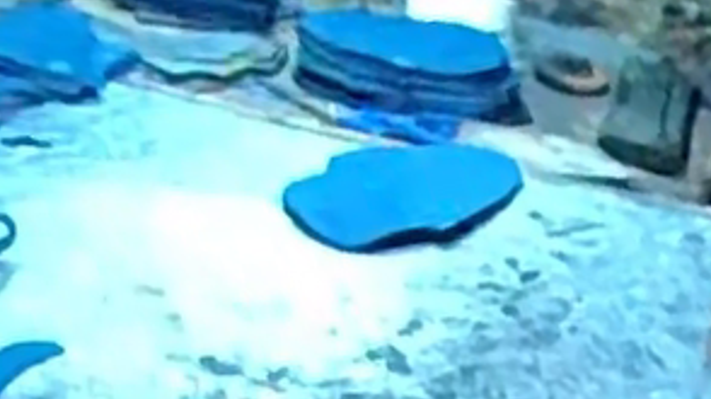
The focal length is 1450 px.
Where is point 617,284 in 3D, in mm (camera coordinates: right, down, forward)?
(130, 42, 716)

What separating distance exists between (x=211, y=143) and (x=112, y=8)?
9.25 inches

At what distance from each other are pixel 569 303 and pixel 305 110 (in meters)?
0.277

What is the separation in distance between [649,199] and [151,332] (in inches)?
12.18

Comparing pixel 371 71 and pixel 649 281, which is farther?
pixel 371 71

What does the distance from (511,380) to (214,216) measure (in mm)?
196

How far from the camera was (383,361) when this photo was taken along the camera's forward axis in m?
0.649

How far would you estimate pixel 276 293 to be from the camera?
0.690 metres

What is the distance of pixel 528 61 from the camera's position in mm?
1026

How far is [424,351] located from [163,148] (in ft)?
0.741

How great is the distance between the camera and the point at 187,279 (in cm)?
69.5

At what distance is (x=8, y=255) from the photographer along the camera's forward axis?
69.4cm

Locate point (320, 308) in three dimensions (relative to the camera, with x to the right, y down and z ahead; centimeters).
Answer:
(-1.6, 5.1, 68.0)

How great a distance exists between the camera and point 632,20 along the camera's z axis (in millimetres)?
1211

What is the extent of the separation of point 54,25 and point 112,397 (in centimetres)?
36.5

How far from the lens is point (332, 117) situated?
908 millimetres

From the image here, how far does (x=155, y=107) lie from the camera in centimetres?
86.8

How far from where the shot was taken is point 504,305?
698mm

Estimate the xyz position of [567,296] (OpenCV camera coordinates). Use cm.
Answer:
(10.3, 4.7, 70.3)
